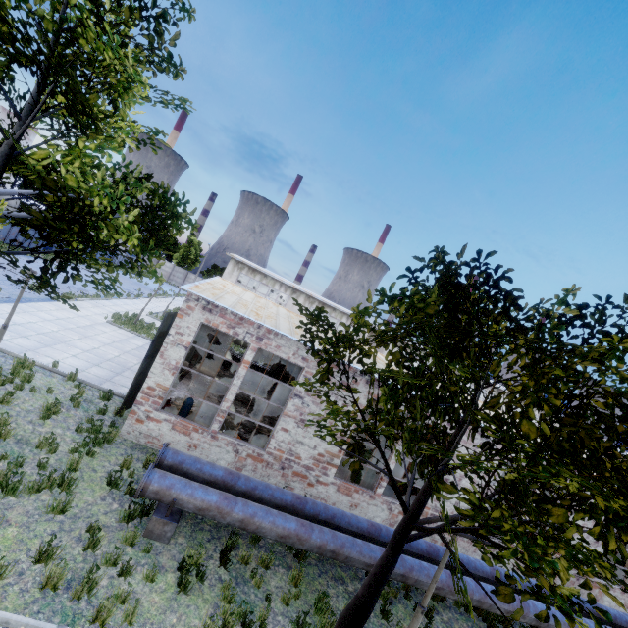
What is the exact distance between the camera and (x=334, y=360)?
21.1 ft

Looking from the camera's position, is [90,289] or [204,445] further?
[90,289]

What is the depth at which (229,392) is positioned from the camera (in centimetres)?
1023

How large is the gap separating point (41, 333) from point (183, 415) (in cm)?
907

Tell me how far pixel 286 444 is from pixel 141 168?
8931 mm

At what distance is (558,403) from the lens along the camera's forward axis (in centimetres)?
407

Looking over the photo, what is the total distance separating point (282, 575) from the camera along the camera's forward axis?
7.55 metres

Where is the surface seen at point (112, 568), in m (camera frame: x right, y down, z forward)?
(-3.81, 4.81, 5.93)

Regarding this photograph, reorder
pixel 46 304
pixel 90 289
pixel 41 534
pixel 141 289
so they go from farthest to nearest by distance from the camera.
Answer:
pixel 141 289 > pixel 90 289 > pixel 46 304 > pixel 41 534

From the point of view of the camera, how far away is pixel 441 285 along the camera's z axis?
4086 mm

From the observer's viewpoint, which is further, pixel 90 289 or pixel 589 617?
pixel 90 289

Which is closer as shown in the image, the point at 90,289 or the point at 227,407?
the point at 227,407

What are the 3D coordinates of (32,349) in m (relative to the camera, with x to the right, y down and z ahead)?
(-11.14, 1.42, 12.45)

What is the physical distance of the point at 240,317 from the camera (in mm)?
10148

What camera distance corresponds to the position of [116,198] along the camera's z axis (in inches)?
269

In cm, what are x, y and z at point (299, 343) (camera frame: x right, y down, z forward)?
(-48, 100, 1052)

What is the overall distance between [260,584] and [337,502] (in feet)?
15.4

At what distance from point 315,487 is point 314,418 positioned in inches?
96.3

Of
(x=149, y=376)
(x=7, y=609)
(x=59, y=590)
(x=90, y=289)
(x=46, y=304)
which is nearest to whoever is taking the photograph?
(x=7, y=609)

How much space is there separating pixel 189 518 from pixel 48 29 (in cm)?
968

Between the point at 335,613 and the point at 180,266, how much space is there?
6457 cm

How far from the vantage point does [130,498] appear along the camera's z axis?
7.66m

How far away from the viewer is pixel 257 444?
13273 mm
